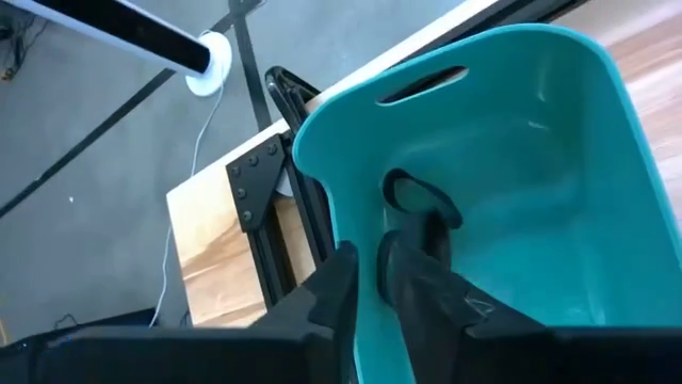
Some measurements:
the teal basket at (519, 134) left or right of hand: right
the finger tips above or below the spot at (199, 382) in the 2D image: above
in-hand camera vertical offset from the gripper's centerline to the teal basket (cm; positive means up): 2
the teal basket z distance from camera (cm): 20
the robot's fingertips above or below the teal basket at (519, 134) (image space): below
